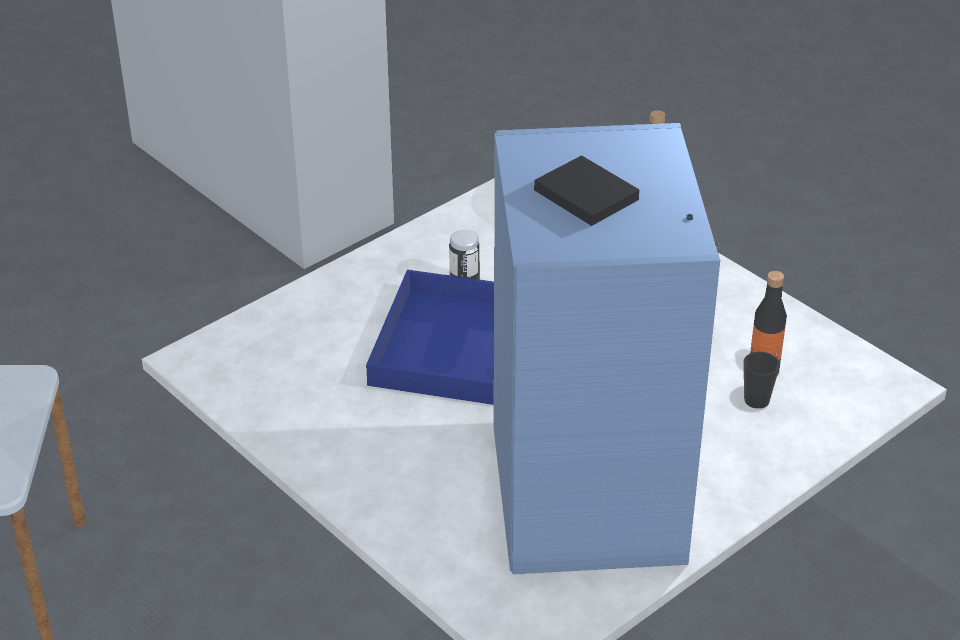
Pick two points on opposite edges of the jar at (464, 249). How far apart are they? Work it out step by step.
Physical size ≈ 9.5 cm
Edges: (464, 229), (464, 276)
Size in the image = 276 - 229 = 47 px
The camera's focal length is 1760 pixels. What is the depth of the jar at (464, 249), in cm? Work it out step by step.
Distance from the camera = focal length * physical size / size in the image = 1760 * 9.5 / 47 = 355.7 cm
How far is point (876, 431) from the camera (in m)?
3.293
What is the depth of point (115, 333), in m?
4.628
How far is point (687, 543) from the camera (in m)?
2.998
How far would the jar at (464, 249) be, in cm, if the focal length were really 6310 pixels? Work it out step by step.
Distance from the camera = focal length * physical size / size in the image = 6310 * 9.5 / 47 = 1275.4 cm
